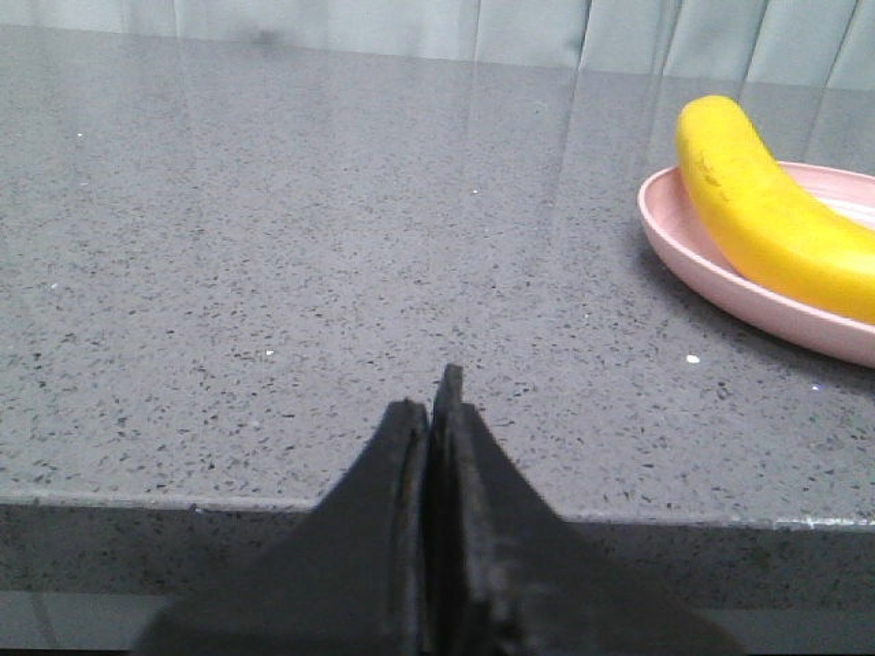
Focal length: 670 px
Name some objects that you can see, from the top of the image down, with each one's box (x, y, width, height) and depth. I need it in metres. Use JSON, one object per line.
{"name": "yellow banana", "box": [677, 96, 198, 228], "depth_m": 0.277}
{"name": "pink plate", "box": [638, 163, 237, 205], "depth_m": 0.345}

